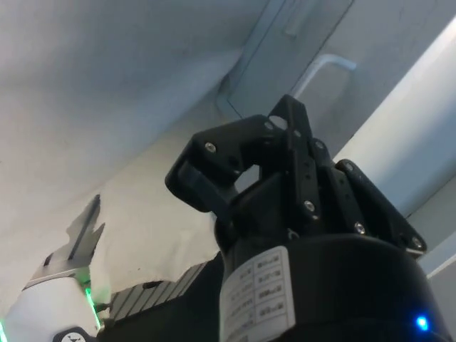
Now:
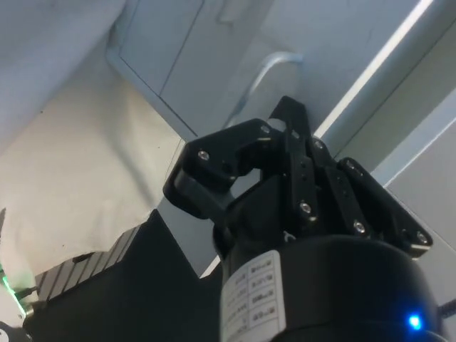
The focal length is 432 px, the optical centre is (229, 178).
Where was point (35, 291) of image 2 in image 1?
[108, 307]
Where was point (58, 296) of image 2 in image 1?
[122, 319]
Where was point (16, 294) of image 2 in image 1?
[94, 306]
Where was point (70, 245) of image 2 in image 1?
[145, 270]
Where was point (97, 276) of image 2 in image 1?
[159, 306]
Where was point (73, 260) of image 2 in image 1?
[143, 285]
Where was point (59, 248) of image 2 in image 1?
[135, 271]
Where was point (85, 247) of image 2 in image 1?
[156, 274]
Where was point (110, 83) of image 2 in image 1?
[212, 124]
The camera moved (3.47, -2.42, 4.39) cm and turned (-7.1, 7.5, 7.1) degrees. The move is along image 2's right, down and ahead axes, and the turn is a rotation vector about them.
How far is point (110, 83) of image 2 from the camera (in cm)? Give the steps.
Same point in image 1: (212, 124)
Lens distortion: small
Corrected for the turn = (212, 124) rotated by (7.1, -7.5, -7.1) degrees = (143, 74)
Disparity in x = 143 - 110 = 33 px
Pixels from centre = 143 - 229 = -86 px
Depth = (focal length * move right - pixels from centre * move ahead) / disparity = (432 * 3.47 - (-86) * 4.39) / 33 = (1499.04 - (-377.54)) / 33 = 1876.58 / 33 = 56.9 cm
